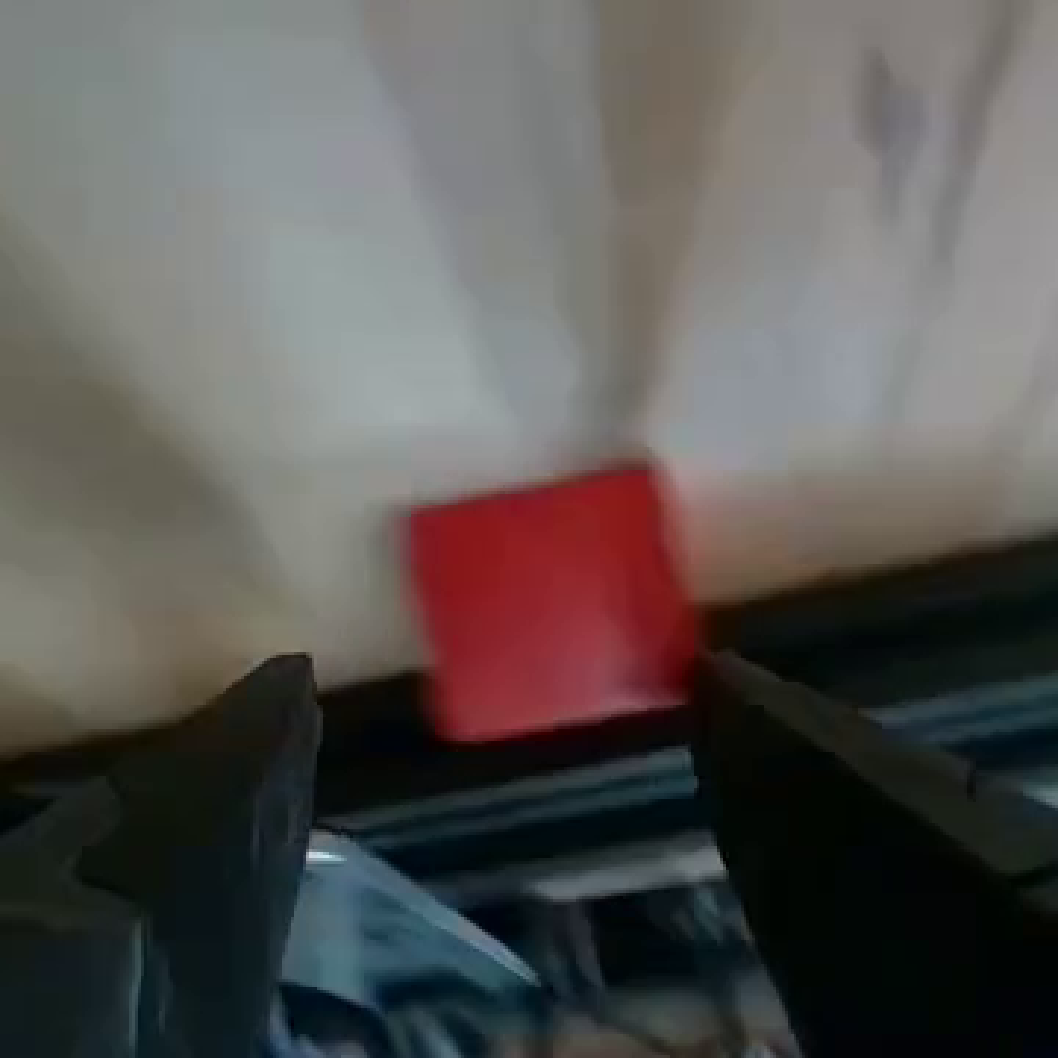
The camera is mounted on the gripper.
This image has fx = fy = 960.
the red cube located at [551, 598] grip opening (centimeters)	3.1
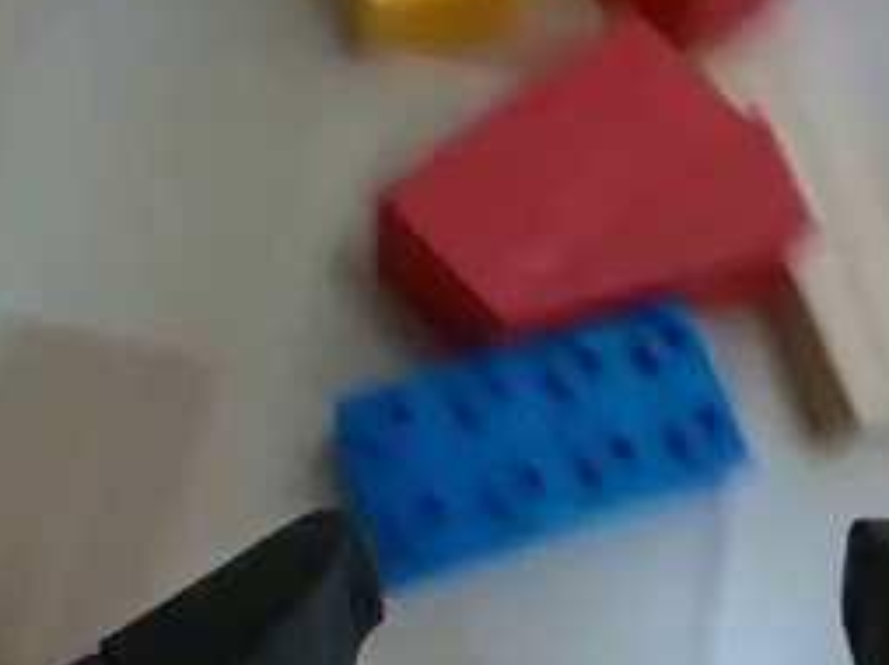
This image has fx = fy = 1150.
the long blue block located at [540, 442] grip opening (centimeters)	3.2
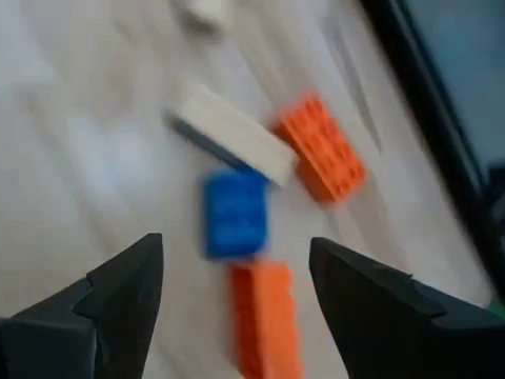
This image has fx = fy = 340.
the blue block located at [235, 214] grip opening (centimeters)	3.6
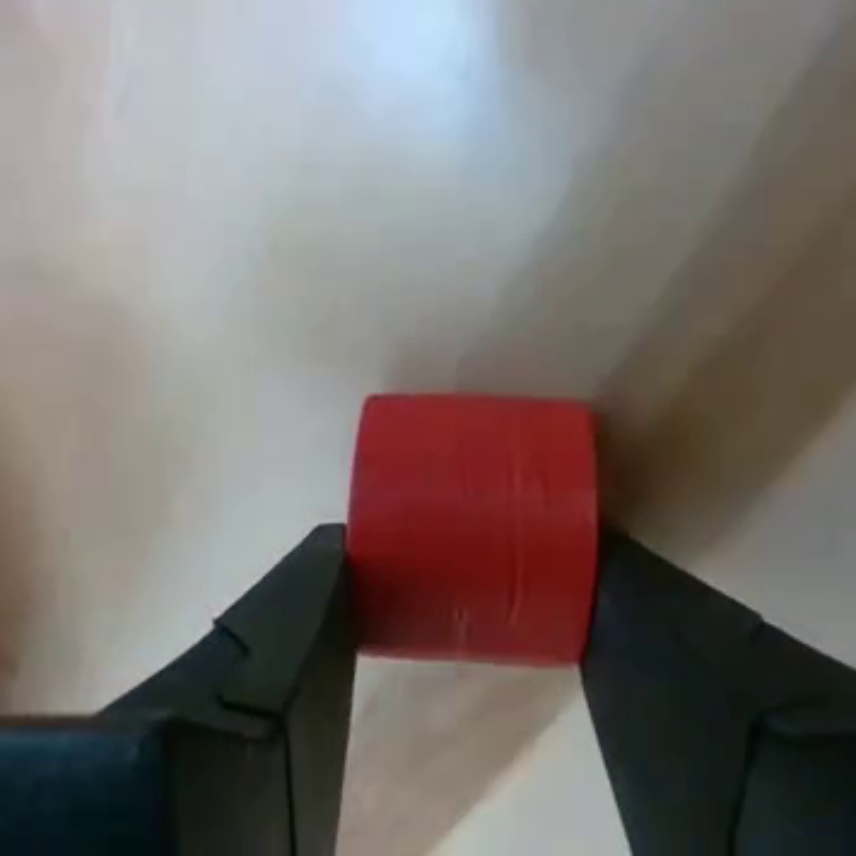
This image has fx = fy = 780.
the small red block located at [478, 524] grip opening (centimeters)	2.8
